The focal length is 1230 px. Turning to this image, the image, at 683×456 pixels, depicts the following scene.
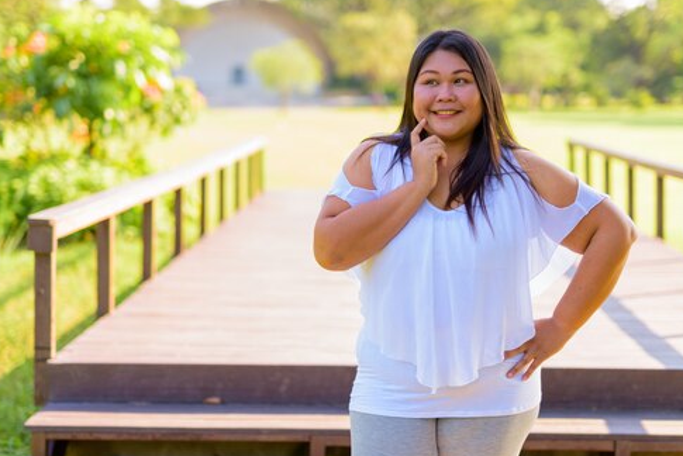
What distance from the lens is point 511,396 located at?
7.22 feet

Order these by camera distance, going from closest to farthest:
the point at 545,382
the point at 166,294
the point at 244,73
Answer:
the point at 545,382 < the point at 166,294 < the point at 244,73

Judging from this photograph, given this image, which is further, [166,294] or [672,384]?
[166,294]

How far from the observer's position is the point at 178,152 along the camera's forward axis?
20.0m

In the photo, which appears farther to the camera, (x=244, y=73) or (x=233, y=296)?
(x=244, y=73)

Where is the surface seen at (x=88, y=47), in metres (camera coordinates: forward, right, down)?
(8.74, -1.81, -1.29)

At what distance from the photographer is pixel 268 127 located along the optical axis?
99.6 ft

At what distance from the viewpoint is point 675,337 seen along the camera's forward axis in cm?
460

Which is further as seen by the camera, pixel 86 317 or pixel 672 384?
pixel 86 317

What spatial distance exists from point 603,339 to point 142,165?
5.40m

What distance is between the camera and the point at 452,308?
2138 mm

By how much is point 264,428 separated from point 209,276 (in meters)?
2.56

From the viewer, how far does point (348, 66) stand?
50573 mm

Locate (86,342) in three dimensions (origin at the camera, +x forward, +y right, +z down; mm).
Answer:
(4394, -912, 411)

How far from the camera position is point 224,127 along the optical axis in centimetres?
3006

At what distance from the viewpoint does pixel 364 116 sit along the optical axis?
124 ft

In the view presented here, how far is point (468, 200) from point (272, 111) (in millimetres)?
41161

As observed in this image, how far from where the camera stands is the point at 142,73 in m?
8.81

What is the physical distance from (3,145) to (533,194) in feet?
23.8

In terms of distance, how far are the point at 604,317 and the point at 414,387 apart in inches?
120

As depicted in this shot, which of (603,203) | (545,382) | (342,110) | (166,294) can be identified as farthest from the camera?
(342,110)

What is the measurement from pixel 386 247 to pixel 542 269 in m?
0.40

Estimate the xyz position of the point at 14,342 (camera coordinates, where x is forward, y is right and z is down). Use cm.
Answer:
(596, -159, 56)
